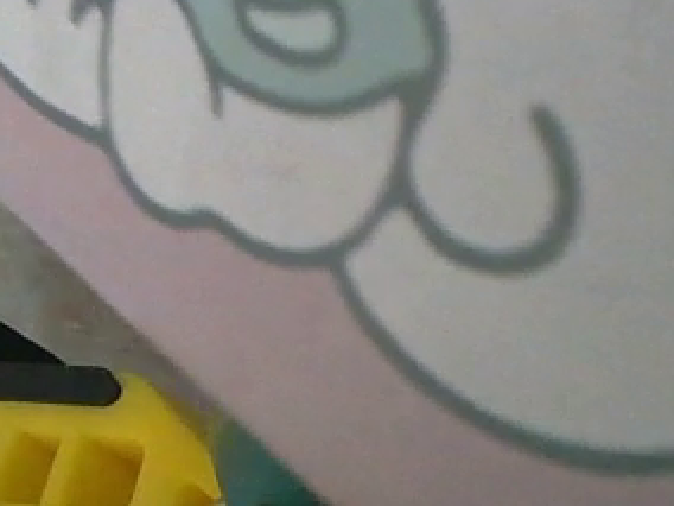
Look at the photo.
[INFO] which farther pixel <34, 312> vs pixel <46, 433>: pixel <34, 312>
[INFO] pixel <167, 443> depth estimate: 12.1 cm
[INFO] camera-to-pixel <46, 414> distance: 12.9 cm
